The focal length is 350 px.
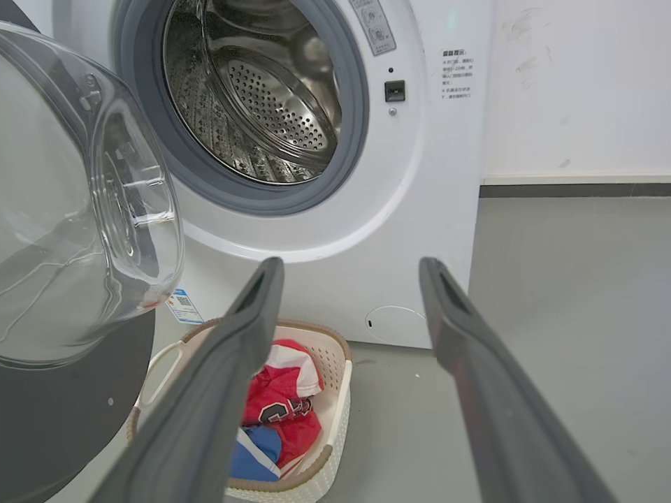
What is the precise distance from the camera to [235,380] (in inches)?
2.94

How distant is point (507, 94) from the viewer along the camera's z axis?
854mm

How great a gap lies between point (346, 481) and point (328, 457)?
0.157m

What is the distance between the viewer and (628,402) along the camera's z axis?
20.92 inches

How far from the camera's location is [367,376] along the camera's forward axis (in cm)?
64.8

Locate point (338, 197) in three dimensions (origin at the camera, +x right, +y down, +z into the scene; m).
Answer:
(0.003, -0.078, 0.490)

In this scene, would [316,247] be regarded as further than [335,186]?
Yes

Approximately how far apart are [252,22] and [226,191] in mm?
419

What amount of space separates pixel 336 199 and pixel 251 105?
48.0cm

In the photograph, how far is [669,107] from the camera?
0.781 m

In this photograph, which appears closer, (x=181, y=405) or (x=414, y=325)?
(x=181, y=405)

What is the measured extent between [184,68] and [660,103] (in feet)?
3.611

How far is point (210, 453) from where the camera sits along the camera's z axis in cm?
6.2

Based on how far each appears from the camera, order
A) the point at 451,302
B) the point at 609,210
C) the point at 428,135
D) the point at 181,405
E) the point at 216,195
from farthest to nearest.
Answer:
the point at 609,210 → the point at 216,195 → the point at 428,135 → the point at 451,302 → the point at 181,405

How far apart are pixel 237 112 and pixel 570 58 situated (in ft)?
2.651

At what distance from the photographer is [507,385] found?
0.223 feet

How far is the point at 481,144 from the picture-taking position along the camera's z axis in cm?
37.6

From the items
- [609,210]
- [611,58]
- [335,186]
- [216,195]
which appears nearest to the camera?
[335,186]

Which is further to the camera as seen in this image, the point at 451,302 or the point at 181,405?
the point at 451,302

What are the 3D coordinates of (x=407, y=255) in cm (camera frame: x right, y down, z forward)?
(10.4, 0.5, 50.2)

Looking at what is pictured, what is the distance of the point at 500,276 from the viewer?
0.793 meters

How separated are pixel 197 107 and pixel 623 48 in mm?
963

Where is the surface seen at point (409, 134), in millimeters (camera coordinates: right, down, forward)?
(88, -140, 405)
